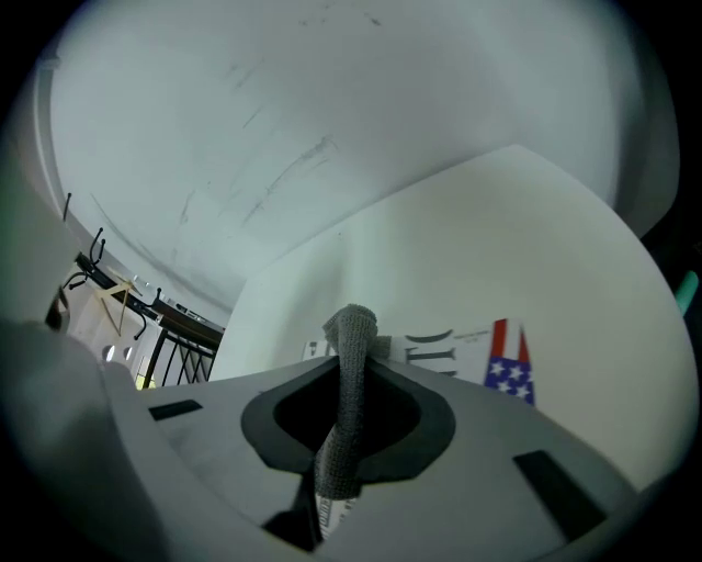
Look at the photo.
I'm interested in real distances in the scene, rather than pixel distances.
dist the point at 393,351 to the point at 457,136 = 11.9 inches
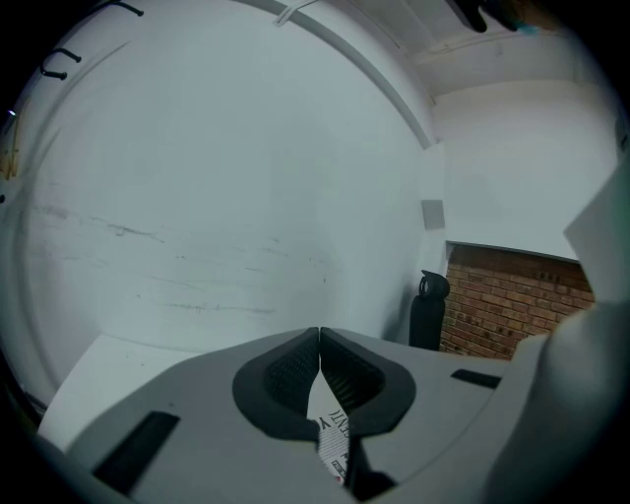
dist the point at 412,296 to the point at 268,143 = 48.7 inches
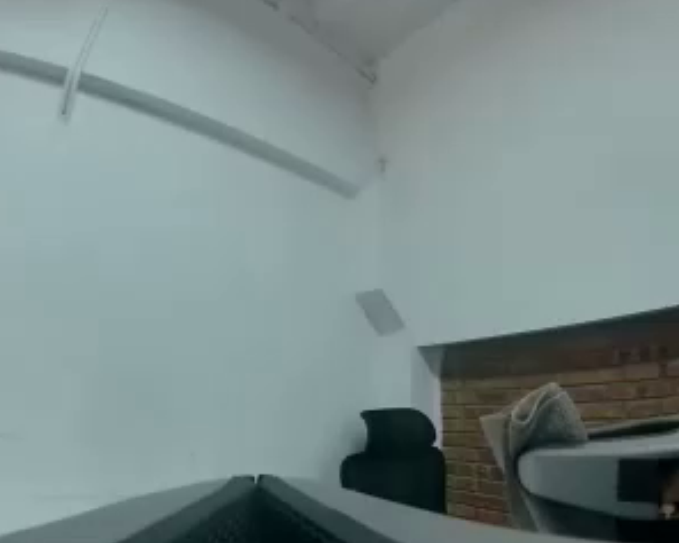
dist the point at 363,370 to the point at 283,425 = 18.3 inches
